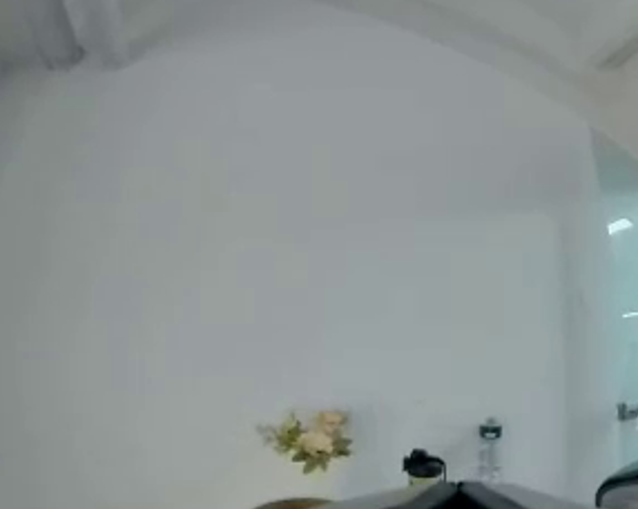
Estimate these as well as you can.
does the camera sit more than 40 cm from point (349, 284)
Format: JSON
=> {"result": true}
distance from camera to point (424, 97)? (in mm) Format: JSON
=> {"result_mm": 1228}
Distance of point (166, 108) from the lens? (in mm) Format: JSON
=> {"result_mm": 1078}
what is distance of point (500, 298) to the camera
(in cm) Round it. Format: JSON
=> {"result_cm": 97}
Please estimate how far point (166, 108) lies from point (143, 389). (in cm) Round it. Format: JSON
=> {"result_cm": 80}
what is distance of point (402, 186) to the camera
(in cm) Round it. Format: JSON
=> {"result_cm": 107}
